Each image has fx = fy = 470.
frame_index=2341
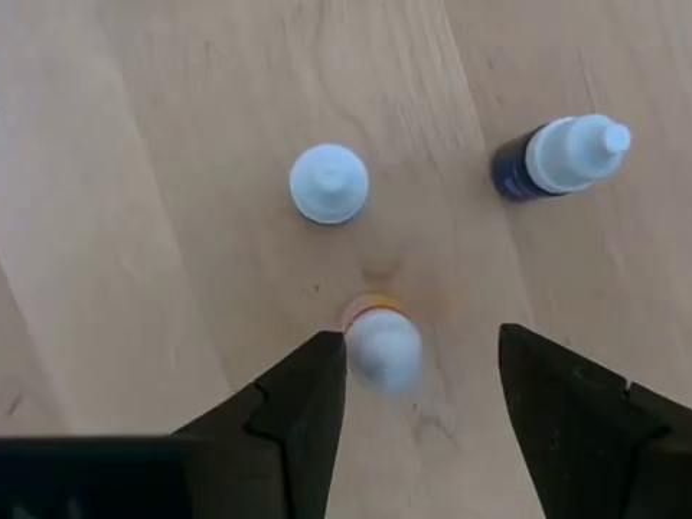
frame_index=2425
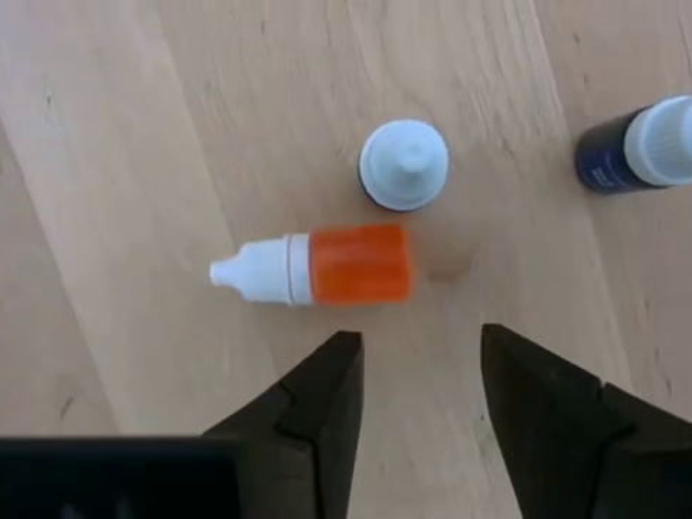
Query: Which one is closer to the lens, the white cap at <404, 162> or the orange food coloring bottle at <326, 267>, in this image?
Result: The white cap is in front.
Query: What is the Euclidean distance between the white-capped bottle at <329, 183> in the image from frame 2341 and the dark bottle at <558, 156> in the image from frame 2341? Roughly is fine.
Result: Best guess: 5cm.
